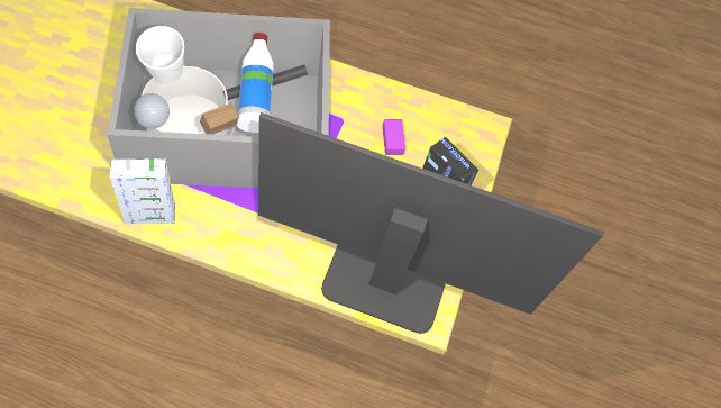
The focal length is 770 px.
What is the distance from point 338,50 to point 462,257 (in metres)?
1.50

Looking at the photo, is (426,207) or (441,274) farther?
(441,274)

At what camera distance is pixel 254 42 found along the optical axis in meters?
1.51

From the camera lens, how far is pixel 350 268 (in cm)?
146.6

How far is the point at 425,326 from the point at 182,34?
76.1cm

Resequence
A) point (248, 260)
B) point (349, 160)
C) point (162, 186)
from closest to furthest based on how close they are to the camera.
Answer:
1. point (349, 160)
2. point (162, 186)
3. point (248, 260)

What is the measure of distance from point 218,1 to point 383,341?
1.34 m

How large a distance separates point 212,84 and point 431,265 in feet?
1.93

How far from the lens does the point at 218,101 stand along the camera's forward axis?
62.64 inches

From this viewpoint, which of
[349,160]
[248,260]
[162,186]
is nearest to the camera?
[349,160]

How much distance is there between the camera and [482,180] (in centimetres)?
160.7

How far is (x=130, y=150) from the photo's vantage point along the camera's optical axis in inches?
55.20

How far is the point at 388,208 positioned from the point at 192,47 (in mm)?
623

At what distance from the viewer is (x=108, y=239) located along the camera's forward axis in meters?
2.21

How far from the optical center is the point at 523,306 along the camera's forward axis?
1.38 m

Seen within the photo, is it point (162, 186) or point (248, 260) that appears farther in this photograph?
point (248, 260)

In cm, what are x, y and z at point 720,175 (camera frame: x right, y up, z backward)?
(117.4, 9.1, -257.6)

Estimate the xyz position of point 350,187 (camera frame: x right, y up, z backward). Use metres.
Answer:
(-0.015, 0.027, -1.224)

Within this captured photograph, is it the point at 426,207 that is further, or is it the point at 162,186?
the point at 162,186

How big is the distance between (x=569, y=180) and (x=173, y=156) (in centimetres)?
148.2

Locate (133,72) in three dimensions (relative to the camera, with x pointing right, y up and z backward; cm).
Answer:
(-45.3, 26.2, -150.6)

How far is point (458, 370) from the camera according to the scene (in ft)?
7.07

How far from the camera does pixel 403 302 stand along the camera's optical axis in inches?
56.93
